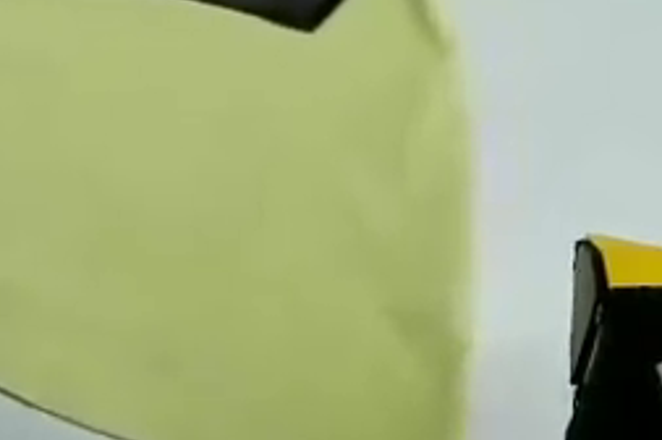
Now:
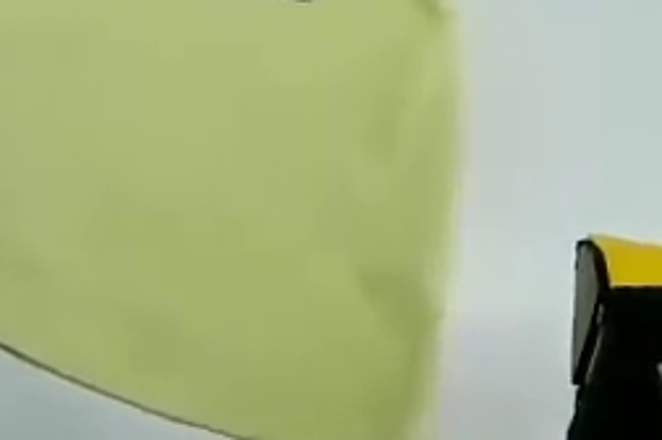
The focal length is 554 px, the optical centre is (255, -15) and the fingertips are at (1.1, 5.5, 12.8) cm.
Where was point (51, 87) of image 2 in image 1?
[35, 117]
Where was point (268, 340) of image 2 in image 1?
[274, 377]
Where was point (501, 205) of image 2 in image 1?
[507, 230]
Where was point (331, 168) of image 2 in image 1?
[334, 201]
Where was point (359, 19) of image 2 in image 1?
[363, 50]
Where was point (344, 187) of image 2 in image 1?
[348, 219]
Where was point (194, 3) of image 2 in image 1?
[192, 33]
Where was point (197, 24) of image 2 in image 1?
[188, 55]
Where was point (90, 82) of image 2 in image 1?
[76, 112]
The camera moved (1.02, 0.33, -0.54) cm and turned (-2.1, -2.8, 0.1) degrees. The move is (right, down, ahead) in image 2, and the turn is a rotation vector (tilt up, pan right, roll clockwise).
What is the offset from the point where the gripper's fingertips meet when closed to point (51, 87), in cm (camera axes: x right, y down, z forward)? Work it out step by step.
Same point in image 1: (35, 117)
Lens distortion: too large to triangulate
Depth ~ 23.9 cm
Right of the camera ~ -9.4 cm
Down from the camera ~ 4.7 cm
Offset = (right, down, depth) - fingertips = (-9.4, 4.7, 23.9) - (1.1, 5.5, 12.8) = (-10.5, -0.8, 11.1) cm
Between the fingers? no
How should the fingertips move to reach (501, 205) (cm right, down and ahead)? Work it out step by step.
Same point in image 1: (507, 230)
Lens distortion: too large to triangulate
Depth ~ 15.0 cm
Right of the camera ~ 7.6 cm
Down from the camera ~ 6.8 cm
Offset = (right, down, depth) - fingertips = (7.6, 6.8, 15.0) - (1.1, 5.5, 12.8) = (6.5, 1.3, 2.2) cm
Between the fingers? no
